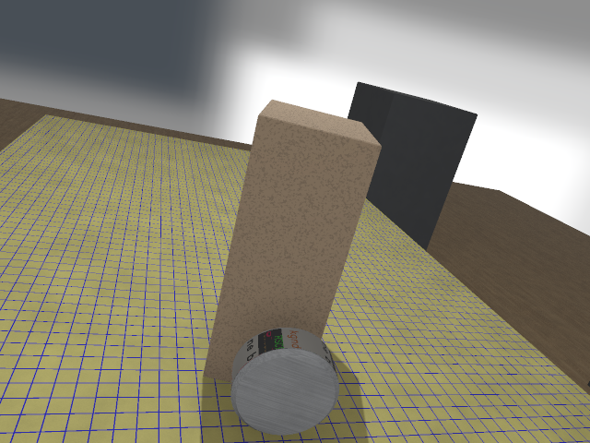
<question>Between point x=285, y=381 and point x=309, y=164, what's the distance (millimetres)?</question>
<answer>Approximately 165mm.</answer>
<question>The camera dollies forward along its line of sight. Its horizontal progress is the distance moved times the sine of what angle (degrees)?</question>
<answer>Approximately 70°.</answer>
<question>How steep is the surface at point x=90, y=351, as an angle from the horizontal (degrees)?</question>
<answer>Approximately 0°.</answer>
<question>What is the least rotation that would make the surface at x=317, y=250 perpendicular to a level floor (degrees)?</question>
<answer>Approximately 0°.</answer>
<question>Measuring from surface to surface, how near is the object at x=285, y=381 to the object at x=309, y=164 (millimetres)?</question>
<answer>Approximately 14mm.</answer>
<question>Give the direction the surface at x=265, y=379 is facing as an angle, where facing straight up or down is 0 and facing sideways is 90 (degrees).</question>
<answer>Approximately 90°.</answer>
